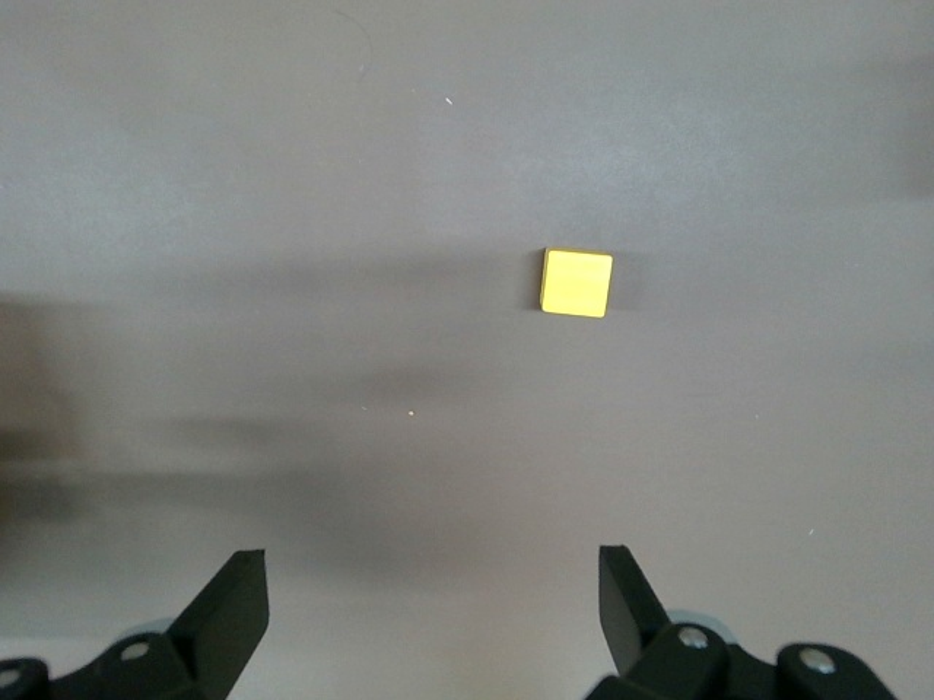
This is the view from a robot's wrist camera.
Along the camera's viewing axis, the yellow block at x=575, y=277 is 44.4 cm out.
Edge to edge, the yellow block at x=575, y=277 spans 5.1 cm.
